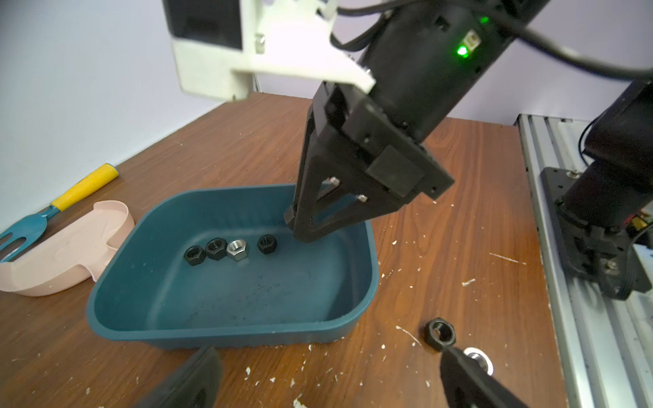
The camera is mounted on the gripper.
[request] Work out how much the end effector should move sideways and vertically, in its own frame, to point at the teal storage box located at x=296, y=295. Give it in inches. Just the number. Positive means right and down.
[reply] [-1.3, 3.6]
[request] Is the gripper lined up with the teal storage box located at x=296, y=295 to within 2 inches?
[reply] no
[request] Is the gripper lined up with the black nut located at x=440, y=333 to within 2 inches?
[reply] no
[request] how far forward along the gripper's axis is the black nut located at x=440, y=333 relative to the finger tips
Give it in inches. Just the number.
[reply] 3.5
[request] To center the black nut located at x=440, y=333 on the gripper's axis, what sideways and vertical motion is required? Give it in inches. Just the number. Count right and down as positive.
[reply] [4.3, 3.9]
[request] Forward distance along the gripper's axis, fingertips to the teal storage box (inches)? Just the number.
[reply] 5.0
